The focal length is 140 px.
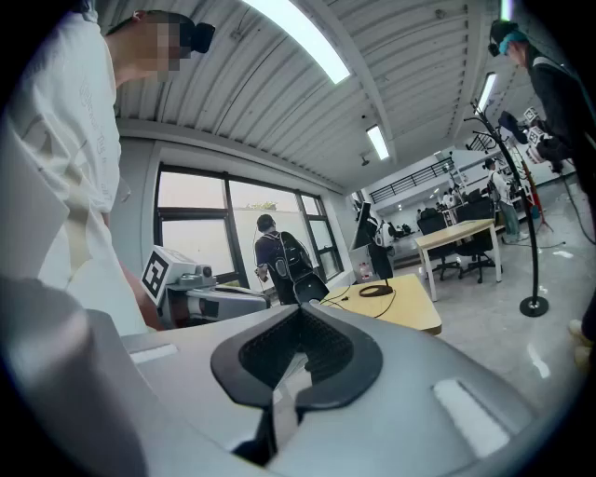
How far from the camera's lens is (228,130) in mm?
1571

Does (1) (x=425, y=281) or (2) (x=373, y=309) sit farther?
(1) (x=425, y=281)

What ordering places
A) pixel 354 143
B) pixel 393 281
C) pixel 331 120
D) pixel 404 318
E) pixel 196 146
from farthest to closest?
pixel 354 143, pixel 331 120, pixel 196 146, pixel 393 281, pixel 404 318

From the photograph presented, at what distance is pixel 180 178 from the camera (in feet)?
4.884

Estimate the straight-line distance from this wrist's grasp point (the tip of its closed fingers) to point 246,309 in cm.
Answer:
7.5

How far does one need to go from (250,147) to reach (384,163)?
12.029 ft

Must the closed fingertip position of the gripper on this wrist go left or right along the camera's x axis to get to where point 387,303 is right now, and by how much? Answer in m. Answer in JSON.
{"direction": "right", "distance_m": 0.431}

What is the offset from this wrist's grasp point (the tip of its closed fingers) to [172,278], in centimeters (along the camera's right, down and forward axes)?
(-15.9, 0.3, 3.7)

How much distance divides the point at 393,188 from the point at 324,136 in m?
5.118

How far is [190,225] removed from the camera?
145.6cm

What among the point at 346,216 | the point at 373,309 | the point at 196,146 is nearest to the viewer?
the point at 373,309

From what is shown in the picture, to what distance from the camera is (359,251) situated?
3.240 metres

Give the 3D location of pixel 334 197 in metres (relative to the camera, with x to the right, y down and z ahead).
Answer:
(1.053, -1.145, 4.078)

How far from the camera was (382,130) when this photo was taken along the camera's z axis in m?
2.055

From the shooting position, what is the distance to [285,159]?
2577mm

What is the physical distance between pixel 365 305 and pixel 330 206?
11.041 ft

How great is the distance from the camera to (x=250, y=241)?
202.7 centimetres

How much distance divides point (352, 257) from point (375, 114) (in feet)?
10.022

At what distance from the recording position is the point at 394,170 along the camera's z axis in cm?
364.0

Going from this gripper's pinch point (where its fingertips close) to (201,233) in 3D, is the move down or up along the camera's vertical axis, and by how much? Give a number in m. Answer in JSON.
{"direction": "up", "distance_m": 0.076}

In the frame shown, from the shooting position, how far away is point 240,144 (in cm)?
185.1

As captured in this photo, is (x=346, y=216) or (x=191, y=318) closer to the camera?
(x=191, y=318)

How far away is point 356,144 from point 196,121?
9.366 ft

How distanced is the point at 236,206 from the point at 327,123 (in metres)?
1.960

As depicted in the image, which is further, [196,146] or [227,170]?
[227,170]

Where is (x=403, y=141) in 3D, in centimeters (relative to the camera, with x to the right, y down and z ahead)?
(251.7, -227.8, 257.1)

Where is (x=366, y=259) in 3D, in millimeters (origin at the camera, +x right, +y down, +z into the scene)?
(1584, 574, 3136)
